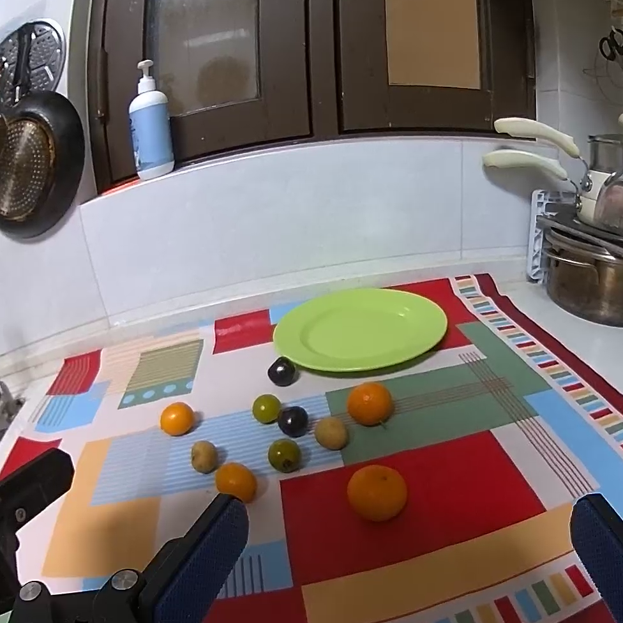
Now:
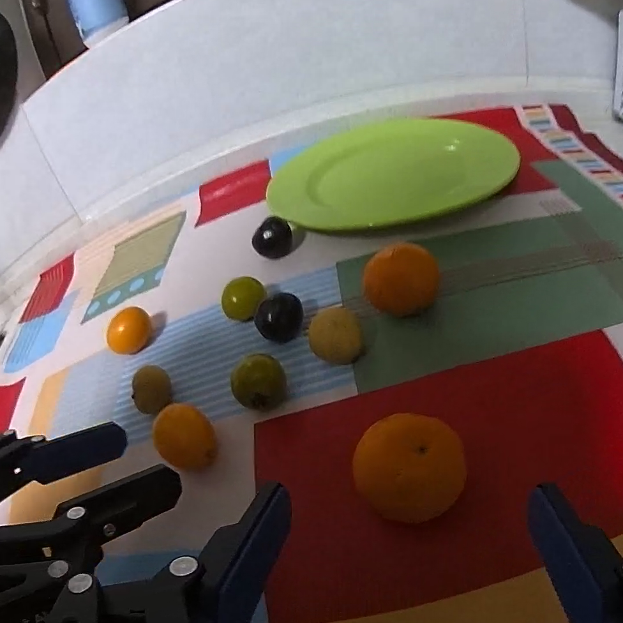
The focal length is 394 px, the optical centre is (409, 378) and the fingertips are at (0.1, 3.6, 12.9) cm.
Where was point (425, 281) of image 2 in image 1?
[383, 405]
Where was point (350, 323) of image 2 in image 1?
[340, 426]
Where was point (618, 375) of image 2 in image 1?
[497, 453]
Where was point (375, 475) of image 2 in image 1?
[360, 492]
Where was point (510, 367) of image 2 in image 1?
[432, 451]
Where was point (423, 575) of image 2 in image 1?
[384, 551]
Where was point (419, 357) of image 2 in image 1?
[380, 446]
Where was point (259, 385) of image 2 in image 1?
[288, 456]
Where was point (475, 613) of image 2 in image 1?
[415, 568]
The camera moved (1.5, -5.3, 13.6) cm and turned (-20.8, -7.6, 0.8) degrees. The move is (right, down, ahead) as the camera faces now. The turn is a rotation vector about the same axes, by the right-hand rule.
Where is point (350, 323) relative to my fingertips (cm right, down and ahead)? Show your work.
In image 1: (340, 426)
Lens distortion: small
Corrected for the turn = (340, 426) rotated by (20.8, 7.6, -0.8) degrees = (392, 282)
Disparity in x = 392 − 350 = 42 px
Pixels from centre = 392 − 409 = -17 px
Depth = (focal length × move right − pixels from centre × move ahead) / disparity = (394 × 1.5 − (-17) × 13.6) / 42 = (591 − (-231.2)) / 42 = 822.2 / 42 = 19.6 cm
Right of the camera = (x − centre x) × depth / focal length = (350 − 409) × 19.6 / 394 = -2.9 cm
Down from the camera = (y − centre y) × depth / focal length = (323 − 378) × 19.6 / 394 = -2.7 cm
From the fingertips = (right, down, depth) − fingertips = (-2.9, -2.7, 19.6) − (0.1, 3.6, 12.9) = (-3.0, -6.3, 6.7) cm
Between the fingers? no
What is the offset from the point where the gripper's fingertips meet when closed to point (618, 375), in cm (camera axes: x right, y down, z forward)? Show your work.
In image 1: (497, 453)
Lens distortion: noticeable, but triangulation still works here
Corrected for the turn = (497, 453) rotated by (20.8, 7.6, -0.8) degrees = (554, 307)
Disparity in y = 307 − 375 = -68 px
Pixels from centre = 307 − 378 = -71 px
Depth = (focal length × move down − pixels from centre × move ahead) / disparity = (394 × (-5.3) − (-71) × 13.6) / (-68) = (-2088.2 − (-965.6)) / (-68) = -1122.6 / (-68) = 16.5 cm
Right of the camera ≈ 9.7 cm
Down from the camera ≈ -0.1 cm
From the fingertips = (right, down, depth) − fingertips = (9.7, -0.1, 16.5) − (0.1, 3.6, 12.9) = (9.6, -3.7, 3.6) cm
Between the fingers? no
